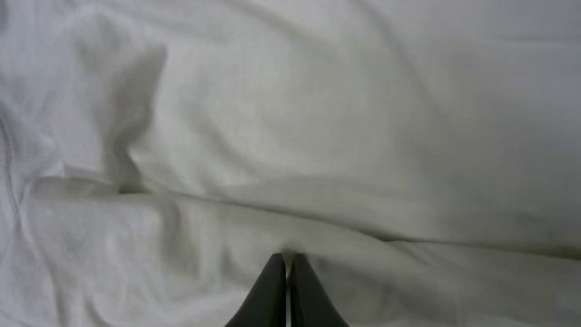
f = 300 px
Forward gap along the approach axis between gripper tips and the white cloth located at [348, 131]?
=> It's 4.6 cm.
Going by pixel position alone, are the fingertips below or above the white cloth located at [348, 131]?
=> The fingertips appear below the white cloth located at [348, 131] in the shot.
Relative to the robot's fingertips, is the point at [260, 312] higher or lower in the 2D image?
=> In the 2D image, the point at [260, 312] appears lower than the robot's fingertips.
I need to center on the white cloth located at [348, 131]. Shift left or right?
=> Going by the photo, right.
